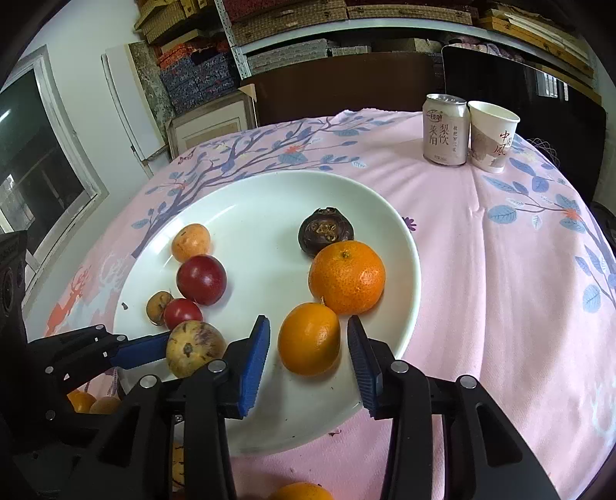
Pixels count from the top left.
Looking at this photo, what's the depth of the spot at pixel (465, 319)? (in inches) 5.3 in
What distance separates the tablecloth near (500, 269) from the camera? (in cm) 14.6 cm
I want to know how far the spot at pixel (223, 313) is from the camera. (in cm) 17.7 cm
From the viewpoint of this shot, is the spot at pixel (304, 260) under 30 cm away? Yes
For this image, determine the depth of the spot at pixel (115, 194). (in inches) 37.6 in
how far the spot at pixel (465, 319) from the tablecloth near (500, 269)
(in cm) 5.9 cm
